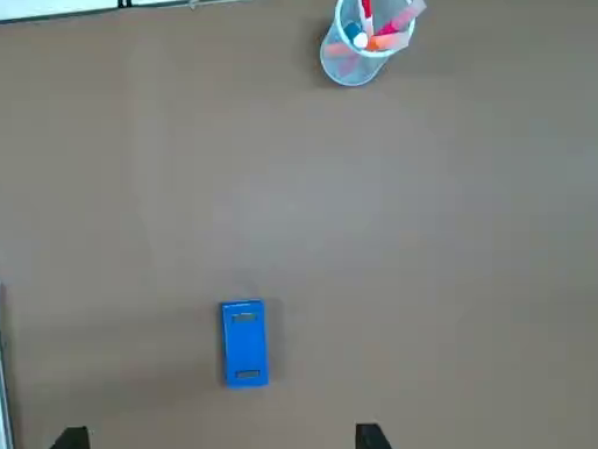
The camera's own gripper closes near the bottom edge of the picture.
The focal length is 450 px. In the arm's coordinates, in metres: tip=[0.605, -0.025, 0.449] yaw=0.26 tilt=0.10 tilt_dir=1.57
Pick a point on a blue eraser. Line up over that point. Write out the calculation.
Blue eraser: pixel (243, 316)
Going straight down, the gripper lands at: (237, 308)
Offset right in the picture ≈ 0.008 m
Offset up in the picture ≈ -0.010 m
Picture right, in the arm's axes = (cos(yaw), sin(yaw)) = (cos(0.26), sin(0.26)) = (0.966, 0.257)
Picture up, in the arm's axes = (-sin(yaw), cos(yaw)) = (-0.257, 0.966)
Move = offset right × picture right + offset up × picture up = 0.008 × (0.966, 0.257) + (-0.010) × (-0.257, 0.966) = (0.010, -0.008) m
New position = tip + move = (0.605, -0.025) + (0.010, -0.008) = (0.615, -0.033) m
Distance to move = √(0.010² + (-0.008)²) = 0.013 m
Lined up already (within 0.02 m)? 0.013 < 0.02, so yes
